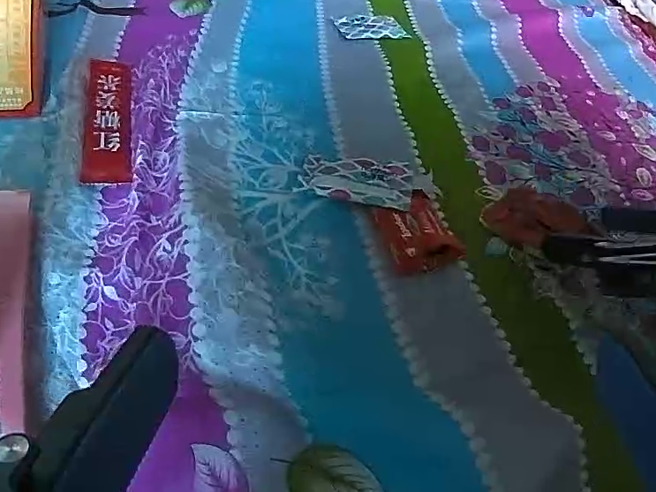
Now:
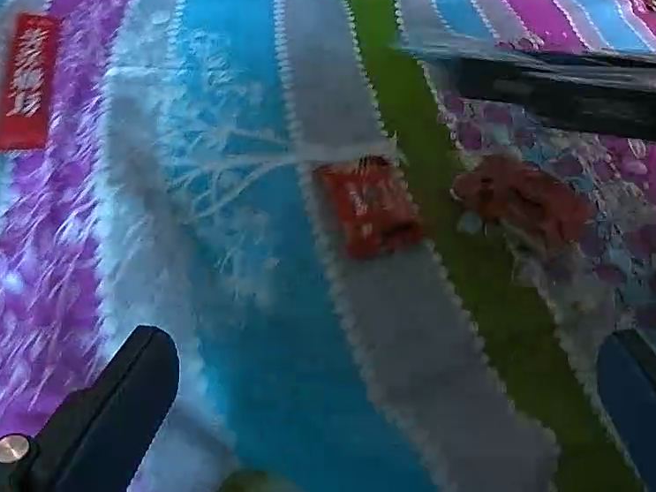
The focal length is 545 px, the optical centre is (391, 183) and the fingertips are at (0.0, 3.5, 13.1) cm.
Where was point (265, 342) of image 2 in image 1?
[330, 342]
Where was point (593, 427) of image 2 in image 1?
[605, 419]
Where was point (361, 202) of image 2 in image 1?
[405, 228]
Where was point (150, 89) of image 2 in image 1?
[218, 131]
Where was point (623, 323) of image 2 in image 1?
[630, 331]
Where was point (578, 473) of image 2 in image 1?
[596, 452]
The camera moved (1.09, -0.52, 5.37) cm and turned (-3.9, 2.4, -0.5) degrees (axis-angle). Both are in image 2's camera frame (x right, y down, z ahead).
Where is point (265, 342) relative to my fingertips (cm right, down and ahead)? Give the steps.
Same point in image 1: (330, 342)
Lens distortion: too large to triangulate
Estimated depth ~ 22.6 cm
Right of the camera ~ -5.5 cm
Down from the camera ~ 6.9 cm
From the fingertips = (right, down, depth) - fingertips = (-5.5, 6.9, 22.6) - (0.0, 3.5, 13.1) = (-5.5, 3.4, 9.5) cm
Between the fingers? no
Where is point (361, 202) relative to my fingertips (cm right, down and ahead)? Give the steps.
Same point in image 1: (405, 228)
Lens distortion: small
Corrected for the turn = (405, 228) rotated by (3.9, -2.4, 0.5) degrees = (382, 191)
Disparity in x = 382 - 361 = 21 px
Pixels from centre = 382 - 391 = -9 px
Depth = (focal length * move right - pixels from centre * move ahead) / disparity = (545 * 1.09 - (-9) * 5.37) / 21 = (594.05 - (-48.33)) / 21 = 642.38 / 21 = 30.6 cm
Right of the camera = (x - centre x) * depth / focal length = (361 - 391) * 30.6 / 545 = -1.7 cm
Down from the camera = (y - centre y) * depth / focal length = (202 - 183) * 30.6 / 545 = 1.1 cm
From the fingertips = (right, down, depth) - fingertips = (-1.7, 1.1, 30.6) - (0.0, 3.5, 13.1) = (-1.7, -2.4, 17.5) cm
Between the fingers? no
